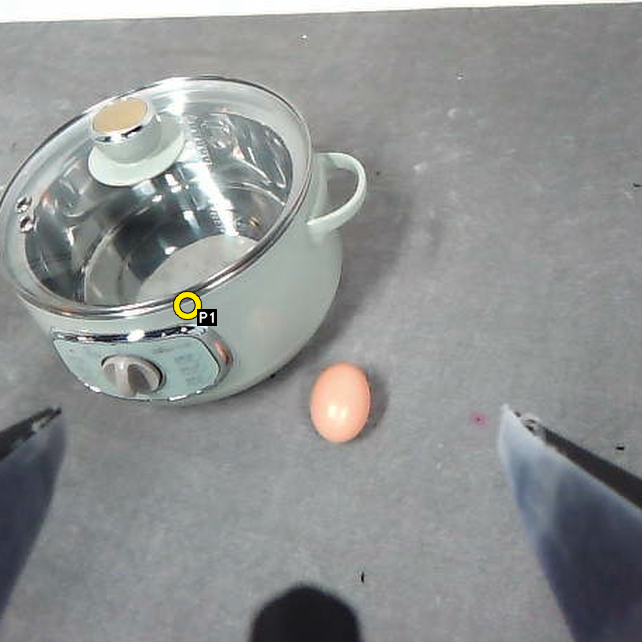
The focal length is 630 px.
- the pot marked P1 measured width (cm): 22
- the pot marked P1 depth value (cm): 39
